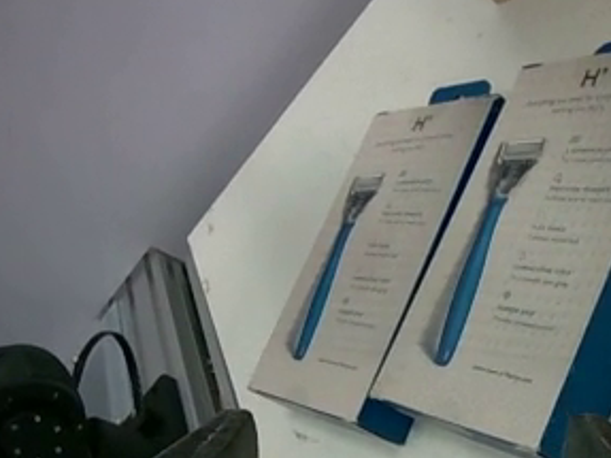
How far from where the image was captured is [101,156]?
0.762m

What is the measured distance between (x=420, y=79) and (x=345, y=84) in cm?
10.0

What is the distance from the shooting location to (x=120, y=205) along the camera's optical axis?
78.7 cm

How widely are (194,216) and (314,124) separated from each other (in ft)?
0.607

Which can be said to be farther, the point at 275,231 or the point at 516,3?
the point at 275,231

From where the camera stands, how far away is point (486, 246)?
1.254 feet

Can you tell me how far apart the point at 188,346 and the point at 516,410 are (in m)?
0.378

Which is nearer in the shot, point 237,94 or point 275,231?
point 275,231

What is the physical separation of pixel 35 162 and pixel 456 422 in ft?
1.704

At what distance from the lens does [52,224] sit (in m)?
0.779

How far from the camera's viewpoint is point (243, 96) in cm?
77.1

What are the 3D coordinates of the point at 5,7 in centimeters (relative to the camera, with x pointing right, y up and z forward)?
(-22.7, 16.7, 69.1)

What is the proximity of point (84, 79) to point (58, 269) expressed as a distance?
7.07 inches

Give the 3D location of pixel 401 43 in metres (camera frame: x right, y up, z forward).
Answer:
(0.072, 0.136, 0.631)

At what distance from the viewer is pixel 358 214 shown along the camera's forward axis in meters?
0.485

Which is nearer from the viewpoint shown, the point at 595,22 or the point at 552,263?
the point at 552,263

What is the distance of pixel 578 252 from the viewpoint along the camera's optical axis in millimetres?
336

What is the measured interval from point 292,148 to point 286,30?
0.126 metres

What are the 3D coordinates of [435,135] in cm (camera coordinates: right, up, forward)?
(7.2, 5.1, 46.6)

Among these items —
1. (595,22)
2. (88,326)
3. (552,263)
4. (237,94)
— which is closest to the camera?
(552,263)

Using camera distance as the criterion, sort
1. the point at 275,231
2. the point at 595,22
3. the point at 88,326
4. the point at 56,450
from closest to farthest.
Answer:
1. the point at 595,22
2. the point at 56,450
3. the point at 275,231
4. the point at 88,326

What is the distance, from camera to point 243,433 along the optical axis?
0.457 feet

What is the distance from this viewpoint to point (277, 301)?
1.908ft
